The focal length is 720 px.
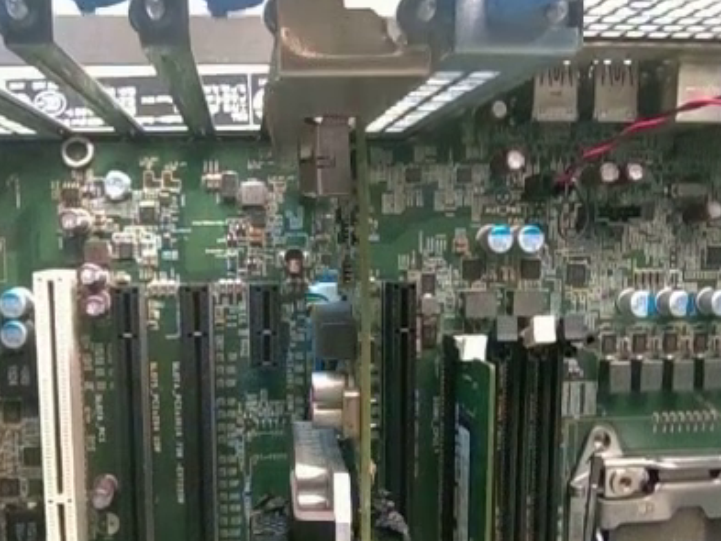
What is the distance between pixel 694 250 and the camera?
240mm

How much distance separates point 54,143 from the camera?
0.209 metres

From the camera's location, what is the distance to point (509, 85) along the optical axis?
0.476 ft

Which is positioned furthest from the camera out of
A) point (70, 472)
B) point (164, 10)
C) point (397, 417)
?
point (397, 417)

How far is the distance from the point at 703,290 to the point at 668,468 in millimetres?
58

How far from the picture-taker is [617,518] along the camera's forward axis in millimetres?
235

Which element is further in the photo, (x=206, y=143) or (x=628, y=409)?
(x=628, y=409)

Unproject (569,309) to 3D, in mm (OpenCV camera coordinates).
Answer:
(65, 12, 235)

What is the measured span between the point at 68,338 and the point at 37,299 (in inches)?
0.56

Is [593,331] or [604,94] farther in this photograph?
[593,331]

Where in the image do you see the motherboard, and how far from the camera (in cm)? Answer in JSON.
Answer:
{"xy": [164, 228], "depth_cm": 21.5}

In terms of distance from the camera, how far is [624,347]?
0.238 m

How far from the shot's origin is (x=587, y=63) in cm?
21.5

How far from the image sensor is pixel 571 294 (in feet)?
0.770

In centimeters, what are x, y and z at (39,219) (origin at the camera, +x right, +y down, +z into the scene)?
(-9.6, -1.6, 20.9)

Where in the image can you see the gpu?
[321,503]

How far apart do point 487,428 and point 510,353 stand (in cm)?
2.8

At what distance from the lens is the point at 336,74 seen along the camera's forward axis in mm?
118

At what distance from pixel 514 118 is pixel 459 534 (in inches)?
5.02
